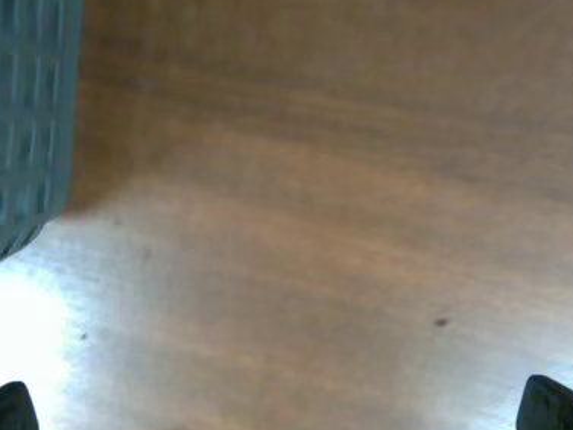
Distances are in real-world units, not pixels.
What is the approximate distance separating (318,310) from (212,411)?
0.120 metres

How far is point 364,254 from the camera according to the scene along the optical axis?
342 mm

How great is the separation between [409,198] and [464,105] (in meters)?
0.068

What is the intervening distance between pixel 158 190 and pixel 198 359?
0.433ft

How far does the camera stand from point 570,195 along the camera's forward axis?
31.6 centimetres

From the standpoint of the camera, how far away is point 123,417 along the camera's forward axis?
1.289ft

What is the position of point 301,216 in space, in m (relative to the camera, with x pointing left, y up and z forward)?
(-0.010, -0.001, 0.345)

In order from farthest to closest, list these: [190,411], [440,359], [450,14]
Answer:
[190,411], [440,359], [450,14]

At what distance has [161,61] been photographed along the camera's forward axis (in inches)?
13.45

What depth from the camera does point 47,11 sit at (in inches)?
11.43

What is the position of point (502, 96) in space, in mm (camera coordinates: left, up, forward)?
(-136, 74, 314)

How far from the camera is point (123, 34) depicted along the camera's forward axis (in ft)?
1.123

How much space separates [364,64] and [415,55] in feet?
0.107

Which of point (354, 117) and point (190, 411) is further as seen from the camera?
point (190, 411)

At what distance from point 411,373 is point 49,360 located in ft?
0.939

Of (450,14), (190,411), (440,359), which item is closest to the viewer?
(450,14)

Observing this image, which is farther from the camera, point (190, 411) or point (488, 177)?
point (190, 411)

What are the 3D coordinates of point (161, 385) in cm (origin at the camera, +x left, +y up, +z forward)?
(9.8, -13.4, 38.3)

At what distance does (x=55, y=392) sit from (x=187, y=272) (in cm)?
16.1

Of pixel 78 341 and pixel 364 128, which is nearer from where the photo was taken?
pixel 364 128

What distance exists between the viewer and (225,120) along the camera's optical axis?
0.342 metres

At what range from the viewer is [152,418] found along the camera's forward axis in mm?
389

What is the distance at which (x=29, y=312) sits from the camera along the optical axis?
15.33 inches
